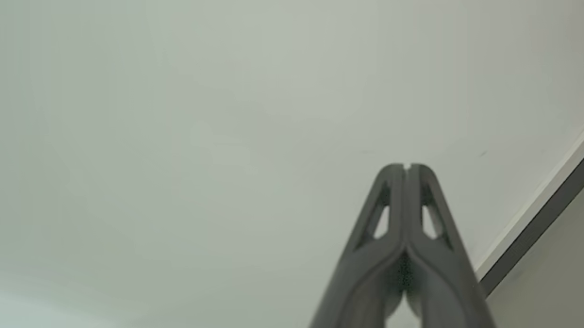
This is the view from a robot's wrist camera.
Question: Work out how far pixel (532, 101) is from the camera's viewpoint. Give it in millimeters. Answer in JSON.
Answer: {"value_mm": 636}

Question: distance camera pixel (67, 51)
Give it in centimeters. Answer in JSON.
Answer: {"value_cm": 72.0}

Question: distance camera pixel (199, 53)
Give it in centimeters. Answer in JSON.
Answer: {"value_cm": 68.8}

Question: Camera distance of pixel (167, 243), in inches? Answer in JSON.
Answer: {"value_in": 36.1}

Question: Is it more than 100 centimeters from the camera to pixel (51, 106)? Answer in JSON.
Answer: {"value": false}

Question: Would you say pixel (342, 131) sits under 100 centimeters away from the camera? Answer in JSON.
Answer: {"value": true}

